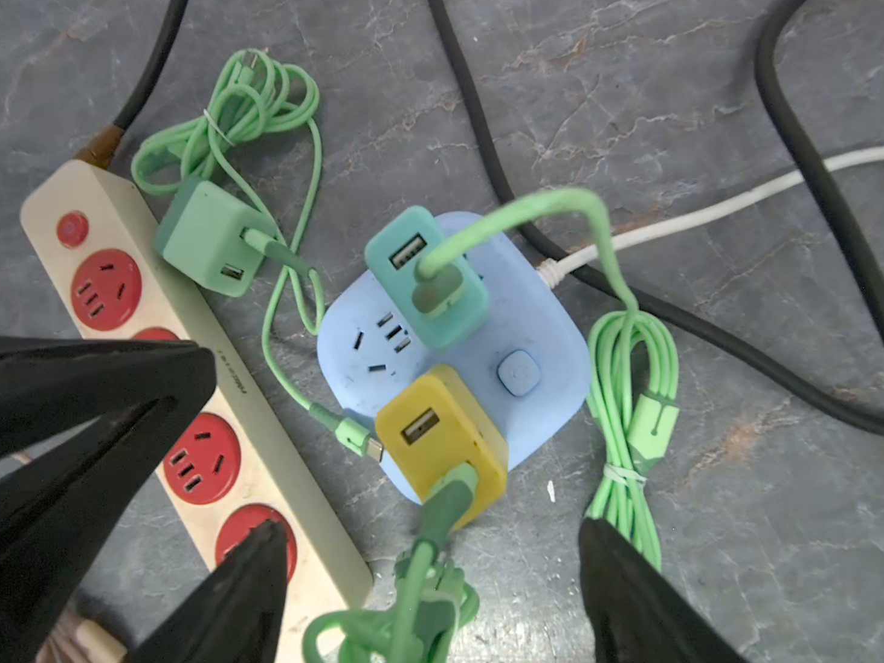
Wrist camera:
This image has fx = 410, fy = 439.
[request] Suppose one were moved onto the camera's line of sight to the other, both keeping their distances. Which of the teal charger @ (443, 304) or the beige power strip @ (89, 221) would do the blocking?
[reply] the teal charger
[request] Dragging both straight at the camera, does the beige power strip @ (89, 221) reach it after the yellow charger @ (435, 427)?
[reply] yes
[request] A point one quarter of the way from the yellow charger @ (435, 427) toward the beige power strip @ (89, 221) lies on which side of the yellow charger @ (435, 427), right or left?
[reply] left
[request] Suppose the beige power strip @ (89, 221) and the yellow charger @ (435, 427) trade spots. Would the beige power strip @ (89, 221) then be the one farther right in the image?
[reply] yes
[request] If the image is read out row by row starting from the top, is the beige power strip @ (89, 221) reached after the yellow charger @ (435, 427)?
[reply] no
